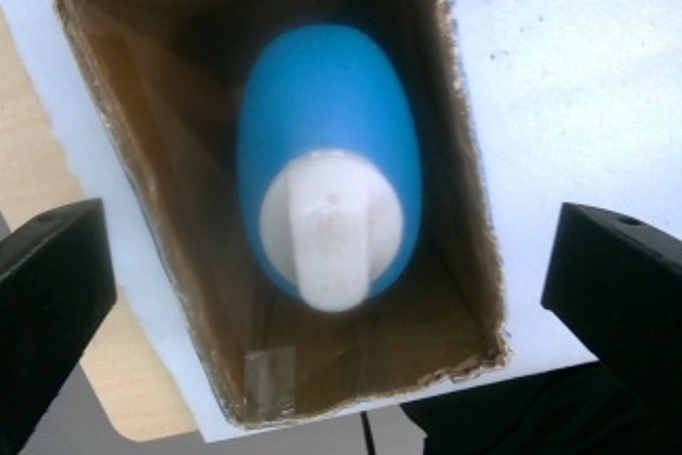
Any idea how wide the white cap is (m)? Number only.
0.033
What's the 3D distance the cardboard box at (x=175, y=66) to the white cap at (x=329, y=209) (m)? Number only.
0.125
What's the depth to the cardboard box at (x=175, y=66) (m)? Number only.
0.193
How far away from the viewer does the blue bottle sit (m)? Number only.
0.103
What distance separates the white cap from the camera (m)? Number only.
0.097
